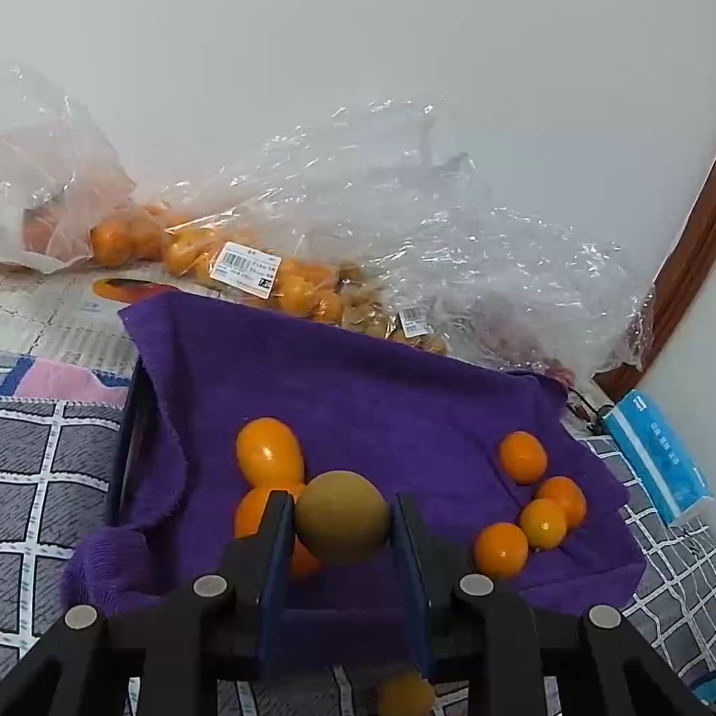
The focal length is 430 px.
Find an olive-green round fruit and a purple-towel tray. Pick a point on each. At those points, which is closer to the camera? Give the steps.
Olive-green round fruit: pixel (341, 517), depth: about 10.8 cm
Purple-towel tray: pixel (382, 391), depth: about 32.4 cm
Comparison: 10.8 < 32.4
Closer to the camera: olive-green round fruit
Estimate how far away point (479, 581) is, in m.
0.078
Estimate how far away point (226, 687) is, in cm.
13.1
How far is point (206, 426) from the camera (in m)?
0.229
